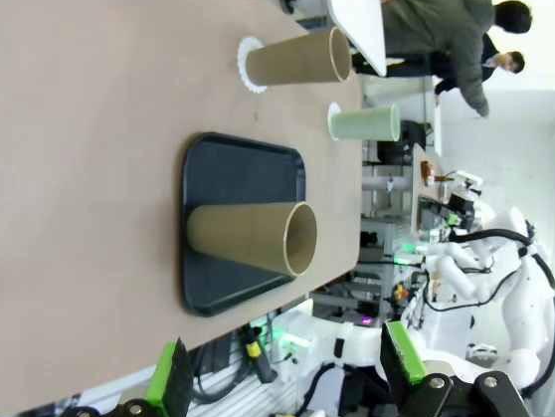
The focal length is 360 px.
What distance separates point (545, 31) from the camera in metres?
2.451

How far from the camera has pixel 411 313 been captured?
2341 millimetres

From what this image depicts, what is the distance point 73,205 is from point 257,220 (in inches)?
7.91

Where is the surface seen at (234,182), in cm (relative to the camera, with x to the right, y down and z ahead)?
(-6.7, -4.0, 55.6)

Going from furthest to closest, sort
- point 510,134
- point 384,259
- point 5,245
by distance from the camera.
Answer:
1. point 510,134
2. point 384,259
3. point 5,245

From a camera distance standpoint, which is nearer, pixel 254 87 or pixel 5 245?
pixel 5 245

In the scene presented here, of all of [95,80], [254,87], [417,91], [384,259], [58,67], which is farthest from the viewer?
[417,91]

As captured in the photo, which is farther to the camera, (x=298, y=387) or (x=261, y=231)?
(x=298, y=387)

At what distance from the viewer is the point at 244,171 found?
0.575m

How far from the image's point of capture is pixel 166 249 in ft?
1.460

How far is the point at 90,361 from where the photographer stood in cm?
34.3

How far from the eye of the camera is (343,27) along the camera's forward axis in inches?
37.91

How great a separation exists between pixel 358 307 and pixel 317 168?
1855mm

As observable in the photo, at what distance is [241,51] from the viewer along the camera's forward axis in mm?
552

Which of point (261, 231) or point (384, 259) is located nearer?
point (261, 231)

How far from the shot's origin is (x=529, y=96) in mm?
3129

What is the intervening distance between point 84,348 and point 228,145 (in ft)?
1.147

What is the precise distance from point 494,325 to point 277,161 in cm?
445.5

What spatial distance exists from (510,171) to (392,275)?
2.912 metres

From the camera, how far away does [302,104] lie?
0.743 meters

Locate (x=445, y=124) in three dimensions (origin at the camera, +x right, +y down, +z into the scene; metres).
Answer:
(2.207, -1.087, 4.322)

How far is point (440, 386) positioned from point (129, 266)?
375mm

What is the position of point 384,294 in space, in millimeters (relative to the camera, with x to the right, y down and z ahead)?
(672, 537, 2164)
